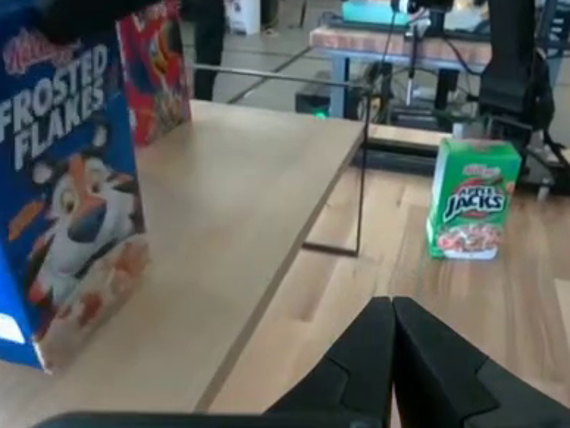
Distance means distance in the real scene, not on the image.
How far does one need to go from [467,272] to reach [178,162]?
1.003ft

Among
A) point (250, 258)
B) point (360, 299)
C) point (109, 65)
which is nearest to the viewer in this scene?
point (109, 65)

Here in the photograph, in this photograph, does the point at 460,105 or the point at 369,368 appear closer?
the point at 369,368

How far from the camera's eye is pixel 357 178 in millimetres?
663

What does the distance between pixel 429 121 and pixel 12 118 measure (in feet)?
8.515

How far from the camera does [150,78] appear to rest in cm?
37.3

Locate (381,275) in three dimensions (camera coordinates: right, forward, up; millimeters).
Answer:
(99, 475, -63)

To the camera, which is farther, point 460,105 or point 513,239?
point 460,105

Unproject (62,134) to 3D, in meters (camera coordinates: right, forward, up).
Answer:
(-0.071, 0.167, 0.025)

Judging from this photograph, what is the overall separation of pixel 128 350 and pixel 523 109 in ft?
1.768

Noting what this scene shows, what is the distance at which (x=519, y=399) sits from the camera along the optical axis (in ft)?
0.186

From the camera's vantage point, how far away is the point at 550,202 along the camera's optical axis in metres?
0.596

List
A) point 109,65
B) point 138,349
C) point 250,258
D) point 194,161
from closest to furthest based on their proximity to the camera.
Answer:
point 109,65
point 138,349
point 250,258
point 194,161

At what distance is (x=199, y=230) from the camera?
27.9 cm

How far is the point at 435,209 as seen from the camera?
0.475 m

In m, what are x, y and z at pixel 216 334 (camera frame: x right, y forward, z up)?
(-0.028, 0.207, -0.052)

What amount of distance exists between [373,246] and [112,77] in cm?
38.4

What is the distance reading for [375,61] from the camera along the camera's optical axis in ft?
5.484

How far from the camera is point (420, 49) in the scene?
1.585m

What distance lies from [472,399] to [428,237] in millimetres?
469

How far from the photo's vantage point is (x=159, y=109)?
1.286 feet

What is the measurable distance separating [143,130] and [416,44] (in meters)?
1.414

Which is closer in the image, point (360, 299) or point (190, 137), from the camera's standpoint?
point (190, 137)
